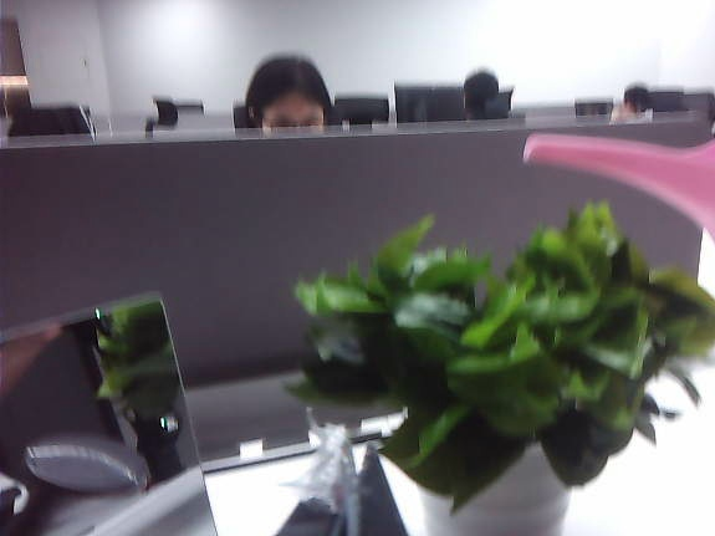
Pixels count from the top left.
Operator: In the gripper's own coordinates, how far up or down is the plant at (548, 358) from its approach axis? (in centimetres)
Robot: It's 12.5 centimetres down.
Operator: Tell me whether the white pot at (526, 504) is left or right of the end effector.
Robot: Right, judging by the image.
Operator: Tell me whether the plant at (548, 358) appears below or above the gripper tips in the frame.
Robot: In the frame, the plant at (548, 358) is above the gripper tips.
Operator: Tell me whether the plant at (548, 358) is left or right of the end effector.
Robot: Right, judging by the image.
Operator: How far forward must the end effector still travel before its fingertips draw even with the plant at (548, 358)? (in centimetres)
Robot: Roughly 17.2 centimetres ahead of the tips.
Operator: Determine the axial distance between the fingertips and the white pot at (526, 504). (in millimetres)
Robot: Approximately 218 millimetres.
